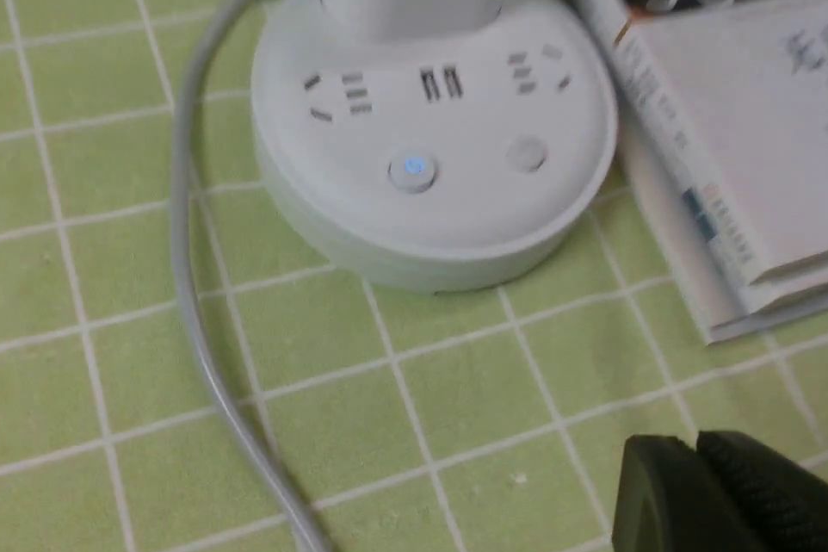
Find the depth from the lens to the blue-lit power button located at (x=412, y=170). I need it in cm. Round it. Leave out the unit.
26
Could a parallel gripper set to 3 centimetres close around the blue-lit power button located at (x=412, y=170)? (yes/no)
yes
